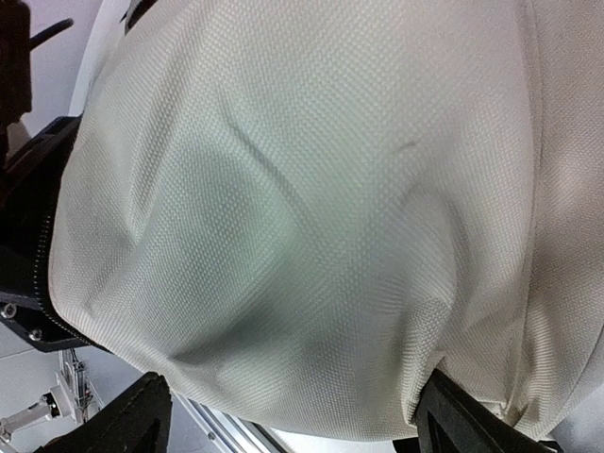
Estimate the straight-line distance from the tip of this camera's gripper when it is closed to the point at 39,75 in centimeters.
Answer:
75.7

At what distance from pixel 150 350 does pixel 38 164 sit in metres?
0.09

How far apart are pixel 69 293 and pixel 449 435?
0.12 m

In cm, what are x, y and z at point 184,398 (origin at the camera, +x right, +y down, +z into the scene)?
(-14.7, 22.7, 37.4)

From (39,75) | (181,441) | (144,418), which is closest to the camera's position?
(144,418)

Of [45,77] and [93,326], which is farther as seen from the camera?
[45,77]

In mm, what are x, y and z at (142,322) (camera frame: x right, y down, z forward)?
(-48, 30, 91)

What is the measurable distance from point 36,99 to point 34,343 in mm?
683

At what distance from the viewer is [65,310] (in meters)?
0.09

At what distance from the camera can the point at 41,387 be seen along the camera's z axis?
1.10m

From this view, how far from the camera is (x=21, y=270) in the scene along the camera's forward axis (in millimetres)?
85

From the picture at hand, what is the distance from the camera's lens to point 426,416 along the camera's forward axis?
83 mm

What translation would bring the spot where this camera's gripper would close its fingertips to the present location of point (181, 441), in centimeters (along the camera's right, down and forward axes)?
(-17.9, 28.1, 31.5)

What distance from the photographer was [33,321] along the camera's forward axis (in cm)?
10.5

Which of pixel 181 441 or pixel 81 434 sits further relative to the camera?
pixel 181 441

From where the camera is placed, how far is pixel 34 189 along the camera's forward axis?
10.8 centimetres

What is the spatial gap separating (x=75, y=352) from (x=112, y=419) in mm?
898

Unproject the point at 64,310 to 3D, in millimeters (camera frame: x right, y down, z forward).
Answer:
(-77, 28, 87)

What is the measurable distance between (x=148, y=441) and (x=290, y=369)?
2.10 inches

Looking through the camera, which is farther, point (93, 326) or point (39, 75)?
point (39, 75)

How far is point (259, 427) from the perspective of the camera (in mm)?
316

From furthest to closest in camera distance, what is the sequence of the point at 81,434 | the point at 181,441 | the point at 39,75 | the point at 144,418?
the point at 39,75, the point at 181,441, the point at 144,418, the point at 81,434

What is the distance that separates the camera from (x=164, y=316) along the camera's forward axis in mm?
92

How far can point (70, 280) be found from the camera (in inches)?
3.50

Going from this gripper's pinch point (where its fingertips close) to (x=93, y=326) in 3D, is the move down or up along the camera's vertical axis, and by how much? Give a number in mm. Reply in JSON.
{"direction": "up", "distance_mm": 19}

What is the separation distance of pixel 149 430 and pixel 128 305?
0.138ft

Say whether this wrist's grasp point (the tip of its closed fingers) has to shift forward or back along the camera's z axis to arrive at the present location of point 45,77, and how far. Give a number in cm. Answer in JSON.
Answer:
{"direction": "forward", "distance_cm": 40.3}
